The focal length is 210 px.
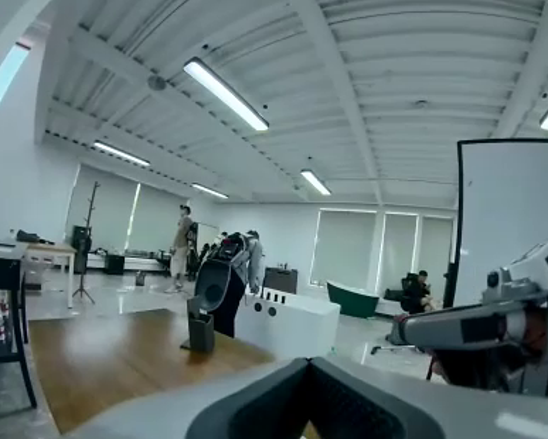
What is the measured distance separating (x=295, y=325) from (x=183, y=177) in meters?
4.37

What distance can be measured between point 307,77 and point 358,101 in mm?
621

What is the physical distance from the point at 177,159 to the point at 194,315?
4.55 m

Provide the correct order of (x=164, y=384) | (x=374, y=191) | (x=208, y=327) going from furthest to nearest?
(x=374, y=191), (x=208, y=327), (x=164, y=384)

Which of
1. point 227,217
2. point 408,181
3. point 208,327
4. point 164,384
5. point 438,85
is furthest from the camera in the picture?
point 227,217

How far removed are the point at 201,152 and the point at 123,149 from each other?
173.7 centimetres

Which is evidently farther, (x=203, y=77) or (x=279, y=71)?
(x=279, y=71)

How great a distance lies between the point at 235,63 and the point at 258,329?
2894 millimetres

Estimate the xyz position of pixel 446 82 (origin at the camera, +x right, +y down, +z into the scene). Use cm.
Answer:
(158.0, -137.6, 150.9)

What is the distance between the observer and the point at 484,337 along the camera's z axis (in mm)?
101

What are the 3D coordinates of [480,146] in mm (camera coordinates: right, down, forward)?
(887, -357, 680)

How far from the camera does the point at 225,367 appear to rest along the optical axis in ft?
1.68

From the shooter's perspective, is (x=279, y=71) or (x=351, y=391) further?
(x=279, y=71)

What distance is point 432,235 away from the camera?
370.4cm

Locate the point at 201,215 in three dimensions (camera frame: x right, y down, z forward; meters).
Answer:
(-1.807, -0.108, 5.309)

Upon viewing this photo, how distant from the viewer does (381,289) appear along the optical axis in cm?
398.0

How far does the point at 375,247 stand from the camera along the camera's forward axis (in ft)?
13.51

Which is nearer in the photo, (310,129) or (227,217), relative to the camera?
(310,129)

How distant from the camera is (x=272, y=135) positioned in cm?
322.2

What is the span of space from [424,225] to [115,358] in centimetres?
488.7

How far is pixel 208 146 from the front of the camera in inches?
153.29

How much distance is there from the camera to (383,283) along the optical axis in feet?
13.08

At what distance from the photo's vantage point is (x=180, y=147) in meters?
4.09
